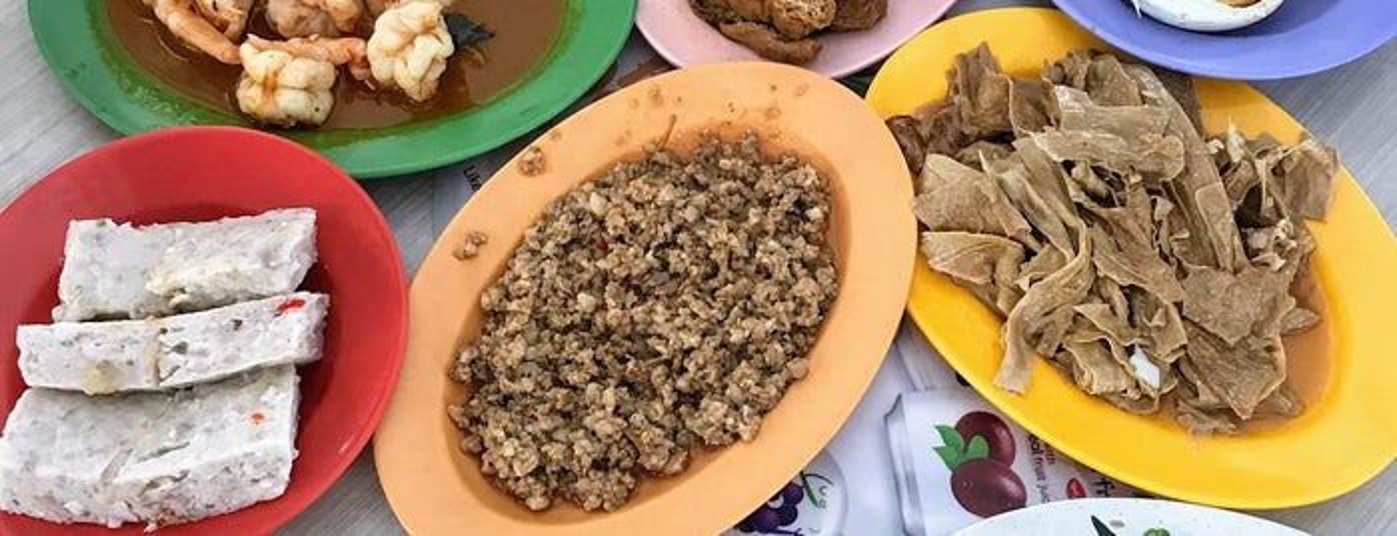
Order the surface at [770, 11] and the sliced white steamed cake near [172, 345] by distance to the camera: which is closest? Return JSON. -> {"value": "sliced white steamed cake near [172, 345]"}
Roughly how far is the braised beancurd skin near [1120, 233] from the minced meat dish near [646, 321] in the actual scene? I need it in cm. Roughly is fine. Return JSON. -> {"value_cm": 17}
What is the depth value of the surface at [678, 229]? I need it in cm. Roughly is fine. Return JSON. -> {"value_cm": 69}
